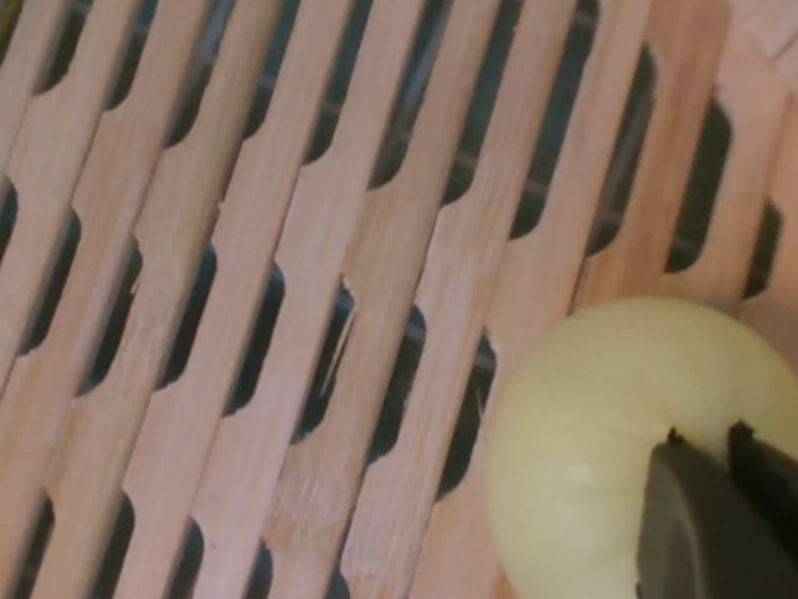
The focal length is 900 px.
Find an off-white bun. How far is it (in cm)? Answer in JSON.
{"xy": [650, 367], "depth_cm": 13.2}
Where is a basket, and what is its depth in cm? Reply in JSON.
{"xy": [172, 188], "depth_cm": 17.8}
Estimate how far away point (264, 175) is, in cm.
17.7
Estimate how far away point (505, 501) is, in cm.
13.6
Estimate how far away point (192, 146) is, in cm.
17.9
